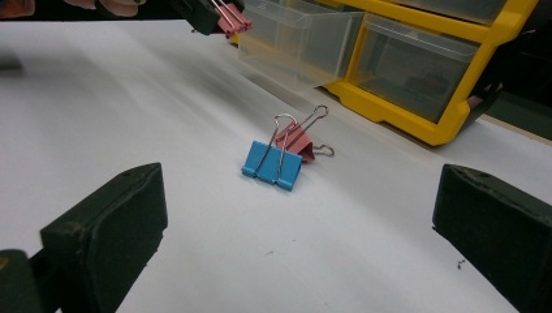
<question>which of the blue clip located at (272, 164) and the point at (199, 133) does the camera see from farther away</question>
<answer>the point at (199, 133)</answer>
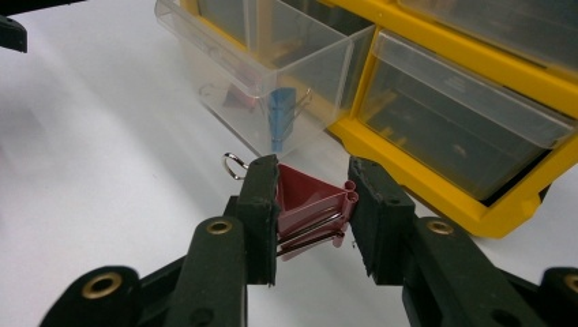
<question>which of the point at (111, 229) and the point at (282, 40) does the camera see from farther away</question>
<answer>the point at (282, 40)</answer>
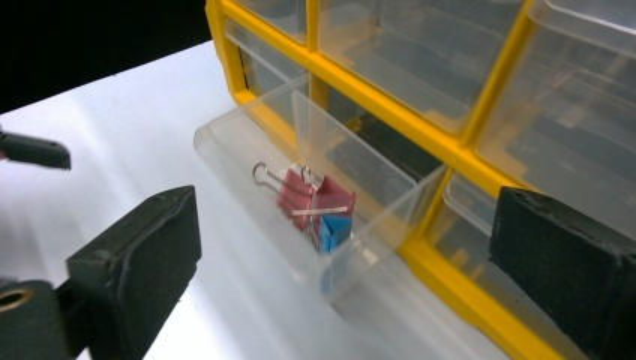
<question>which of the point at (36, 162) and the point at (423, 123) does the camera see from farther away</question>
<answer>the point at (36, 162)</answer>
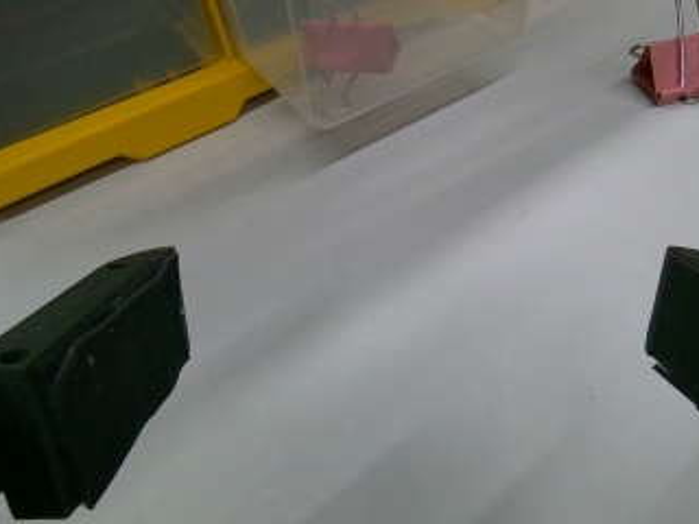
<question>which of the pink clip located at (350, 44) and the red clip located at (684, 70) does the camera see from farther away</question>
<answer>the red clip</answer>
